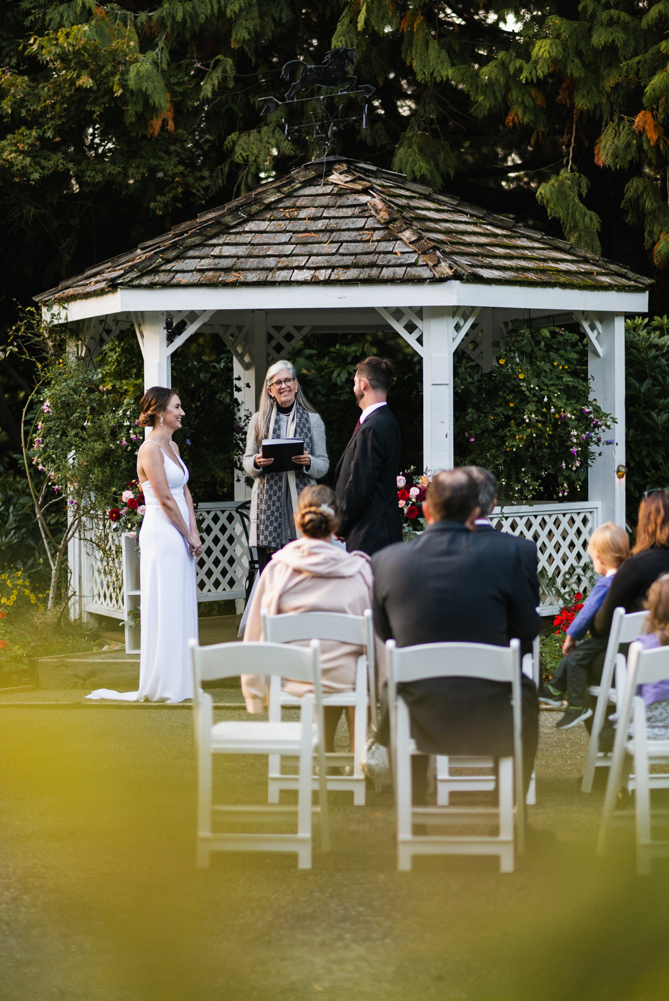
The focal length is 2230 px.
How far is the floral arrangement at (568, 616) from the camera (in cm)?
1628.1
